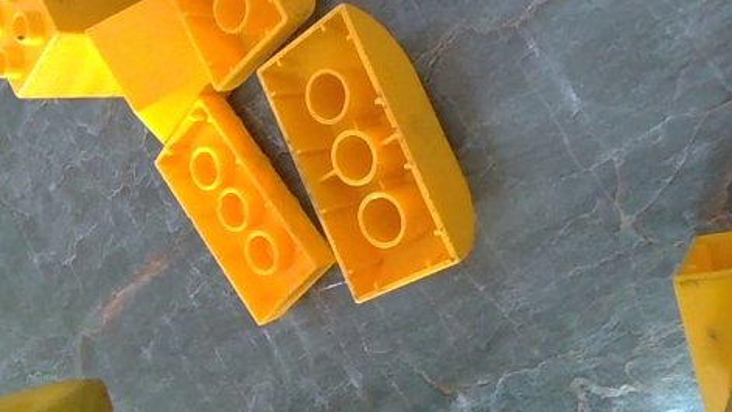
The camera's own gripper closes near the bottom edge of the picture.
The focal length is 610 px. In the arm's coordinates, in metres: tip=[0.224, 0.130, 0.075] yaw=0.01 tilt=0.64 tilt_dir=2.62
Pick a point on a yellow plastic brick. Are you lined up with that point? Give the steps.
Yellow plastic brick: pixel (376, 164)
Spot straight below the gripper: (558, 296)
Error right in the picture ≈ -0.036 m
Error up in the picture ≈ 0.032 m
Picture right, in the arm's axes = (cos(yaw), sin(yaw)) = (cos(0.01), sin(0.01)) = (1.000, 0.010)
Picture up, in the arm's axes = (-sin(yaw), cos(yaw)) = (-0.010, 1.000)
Move = error right · picture right + error up · picture up = -0.036 · (1.000, 0.010) + 0.032 · (-0.010, 1.000) = (-0.036, 0.032) m
Goal = tip + move = (0.224, 0.130) + (-0.036, 0.032) = (0.188, 0.162) m
Length of the move = √((-0.036)² + 0.032²) = 0.048 m
Lined up (within 0.02 m)? 0.048 ≥ 0.02, so no
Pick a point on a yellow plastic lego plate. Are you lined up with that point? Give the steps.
Yellow plastic lego plate: pixel (252, 224)
Spot straight below the gripper: (558, 296)
Error right in the picture ≈ -0.088 m
Error up in the picture ≈ 0.011 m
Picture right, in the arm's axes = (cos(yaw), sin(yaw)) = (cos(0.01), sin(0.01)) = (1.000, 0.010)
Picture up, in the arm's axes = (-sin(yaw), cos(yaw)) = (-0.010, 1.000)
Move = error right · picture right + error up · picture up = -0.088 · (1.000, 0.010) + 0.011 · (-0.010, 1.000) = (-0.088, 0.010) m
Goal = tip + move = (0.224, 0.130) + (-0.088, 0.010) = (0.136, 0.140) m
Length of the move = √((-0.088)² + 0.010²) = 0.089 m
Lined up (within 0.02 m)? 0.089 ≥ 0.02, so no
